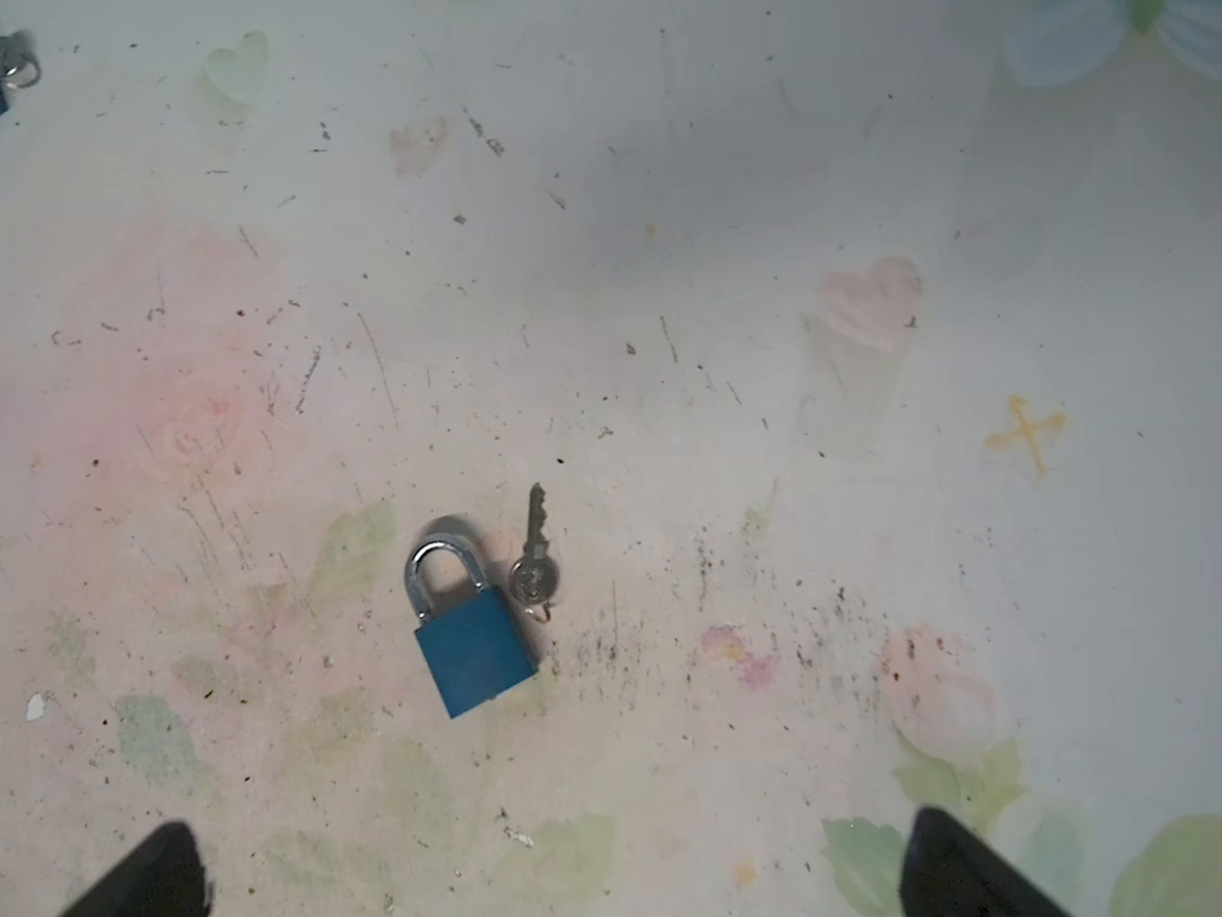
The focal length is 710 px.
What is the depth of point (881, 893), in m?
0.244
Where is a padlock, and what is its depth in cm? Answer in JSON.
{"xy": [477, 660], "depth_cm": 26.8}
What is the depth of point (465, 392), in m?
0.294
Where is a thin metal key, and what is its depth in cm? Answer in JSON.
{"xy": [534, 577], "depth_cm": 27.9}
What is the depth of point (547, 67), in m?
0.302
